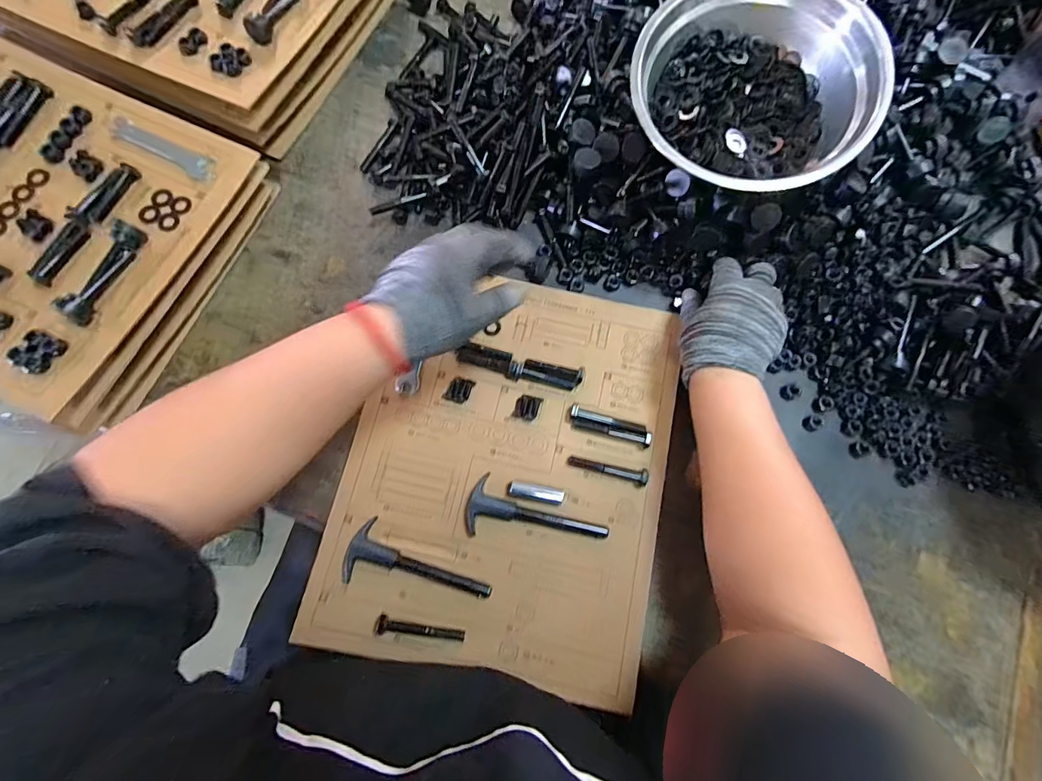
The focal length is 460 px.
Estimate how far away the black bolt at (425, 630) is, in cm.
40.3
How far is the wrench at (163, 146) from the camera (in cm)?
45.2
